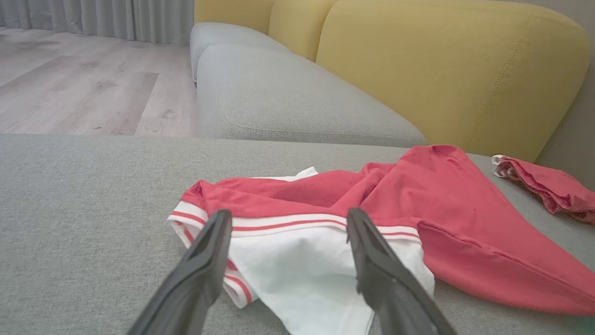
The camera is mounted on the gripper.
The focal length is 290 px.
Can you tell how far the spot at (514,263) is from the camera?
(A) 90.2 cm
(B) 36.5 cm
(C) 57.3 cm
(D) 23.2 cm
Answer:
(D)
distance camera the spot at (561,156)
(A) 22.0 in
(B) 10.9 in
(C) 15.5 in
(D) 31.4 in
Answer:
(D)
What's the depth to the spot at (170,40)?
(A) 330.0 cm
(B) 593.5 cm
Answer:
(A)
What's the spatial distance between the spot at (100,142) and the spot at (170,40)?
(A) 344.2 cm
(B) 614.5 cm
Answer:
(A)
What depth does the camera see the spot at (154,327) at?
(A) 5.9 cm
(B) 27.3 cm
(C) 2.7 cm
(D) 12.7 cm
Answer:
(A)
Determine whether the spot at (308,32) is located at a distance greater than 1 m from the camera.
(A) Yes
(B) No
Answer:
(A)
